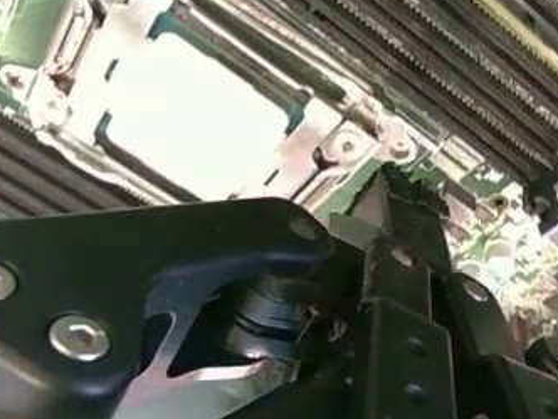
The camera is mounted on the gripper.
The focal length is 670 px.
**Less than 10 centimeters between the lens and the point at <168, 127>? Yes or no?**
no

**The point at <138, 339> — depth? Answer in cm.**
The camera is 7.6 centimeters from the point at <138, 339>.

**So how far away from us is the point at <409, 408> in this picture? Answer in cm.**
I'd estimate 7.6 centimeters.

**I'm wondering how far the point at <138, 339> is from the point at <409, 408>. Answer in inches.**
Roughly 1.3 inches in a straight line.

